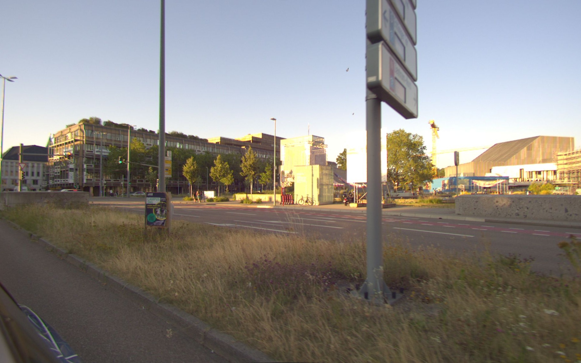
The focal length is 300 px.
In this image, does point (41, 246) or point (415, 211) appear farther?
point (415, 211)

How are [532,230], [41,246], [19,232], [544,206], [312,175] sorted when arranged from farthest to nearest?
1. [312,175]
2. [544,206]
3. [532,230]
4. [19,232]
5. [41,246]

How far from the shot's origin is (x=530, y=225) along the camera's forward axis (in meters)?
15.0

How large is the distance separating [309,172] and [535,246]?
24.7 metres

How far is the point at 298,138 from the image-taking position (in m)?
68.7

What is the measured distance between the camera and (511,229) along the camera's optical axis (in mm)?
13104

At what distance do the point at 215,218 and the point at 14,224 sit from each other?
8.03m

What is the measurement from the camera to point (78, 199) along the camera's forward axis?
17836 mm

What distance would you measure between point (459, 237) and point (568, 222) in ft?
32.6

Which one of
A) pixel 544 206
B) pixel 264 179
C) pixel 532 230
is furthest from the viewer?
pixel 264 179

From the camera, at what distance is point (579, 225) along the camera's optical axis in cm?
1399

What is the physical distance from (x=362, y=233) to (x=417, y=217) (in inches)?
431

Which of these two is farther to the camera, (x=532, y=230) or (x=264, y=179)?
(x=264, y=179)

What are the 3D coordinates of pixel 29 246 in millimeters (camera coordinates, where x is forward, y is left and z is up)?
(7650, 6494, -1625)

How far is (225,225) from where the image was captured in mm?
12070

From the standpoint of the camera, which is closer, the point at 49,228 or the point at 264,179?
the point at 49,228

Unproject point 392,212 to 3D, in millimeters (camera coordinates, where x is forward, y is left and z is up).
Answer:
(21903, -7700, -2273)

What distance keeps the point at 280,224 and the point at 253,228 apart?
7.04ft

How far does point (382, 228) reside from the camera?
12.4 metres

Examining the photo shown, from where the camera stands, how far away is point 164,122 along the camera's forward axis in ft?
26.5

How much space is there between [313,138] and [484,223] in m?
51.7

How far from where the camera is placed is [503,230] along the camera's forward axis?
12.3 meters

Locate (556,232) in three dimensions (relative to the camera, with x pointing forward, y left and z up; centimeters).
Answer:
(1222, -1095, -203)
